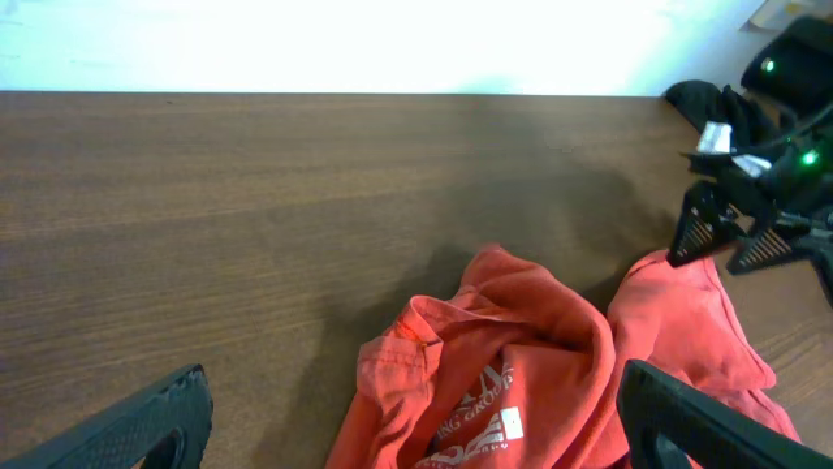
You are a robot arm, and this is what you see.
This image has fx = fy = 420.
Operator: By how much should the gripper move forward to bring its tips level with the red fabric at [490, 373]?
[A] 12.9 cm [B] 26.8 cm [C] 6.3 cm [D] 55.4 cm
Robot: A
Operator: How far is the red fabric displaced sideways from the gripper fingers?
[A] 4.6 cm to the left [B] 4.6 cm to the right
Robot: B
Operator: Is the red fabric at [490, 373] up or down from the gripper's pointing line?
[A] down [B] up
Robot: A
